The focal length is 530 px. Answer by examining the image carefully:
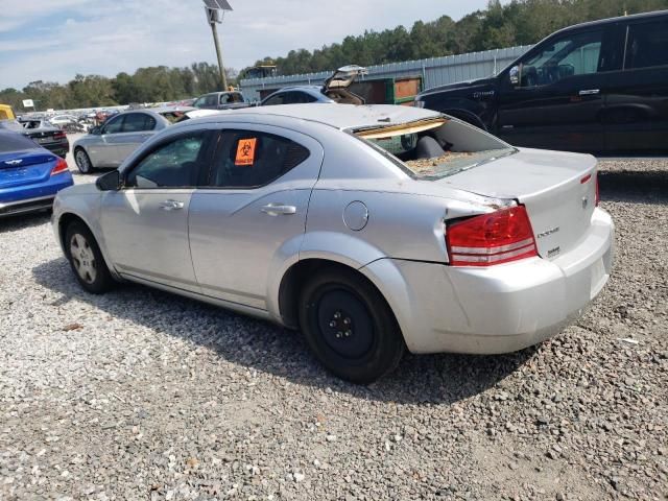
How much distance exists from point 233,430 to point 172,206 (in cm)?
173

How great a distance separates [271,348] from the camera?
372cm

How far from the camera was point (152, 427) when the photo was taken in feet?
9.77

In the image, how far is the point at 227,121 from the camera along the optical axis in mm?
3715

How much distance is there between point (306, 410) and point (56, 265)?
14.4 feet

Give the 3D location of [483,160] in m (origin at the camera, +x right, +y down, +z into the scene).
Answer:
(0.97, -0.59, 3.48)

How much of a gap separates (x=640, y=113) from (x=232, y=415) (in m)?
6.07

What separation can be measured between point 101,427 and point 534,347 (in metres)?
2.64

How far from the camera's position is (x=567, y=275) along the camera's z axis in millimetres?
2727

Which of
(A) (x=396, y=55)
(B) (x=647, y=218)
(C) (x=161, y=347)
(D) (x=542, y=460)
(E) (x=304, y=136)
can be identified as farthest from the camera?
(A) (x=396, y=55)

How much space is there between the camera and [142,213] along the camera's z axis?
4.13 meters

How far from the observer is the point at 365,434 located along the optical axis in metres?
2.76

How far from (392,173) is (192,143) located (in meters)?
1.76

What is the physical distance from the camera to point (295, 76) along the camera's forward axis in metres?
26.7

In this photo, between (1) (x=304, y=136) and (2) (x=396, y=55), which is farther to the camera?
(2) (x=396, y=55)

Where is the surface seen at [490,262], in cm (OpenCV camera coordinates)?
(75, 6, 257)

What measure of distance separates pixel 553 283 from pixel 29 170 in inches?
316

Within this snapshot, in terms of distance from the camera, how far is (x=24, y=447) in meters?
2.91

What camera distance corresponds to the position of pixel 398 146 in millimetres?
3801

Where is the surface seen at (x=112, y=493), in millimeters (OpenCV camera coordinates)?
(-1044, 1142, 2518)

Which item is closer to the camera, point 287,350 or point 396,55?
point 287,350

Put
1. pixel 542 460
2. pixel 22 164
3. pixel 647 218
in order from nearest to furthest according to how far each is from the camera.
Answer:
pixel 542 460 < pixel 647 218 < pixel 22 164

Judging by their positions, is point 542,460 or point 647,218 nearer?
point 542,460
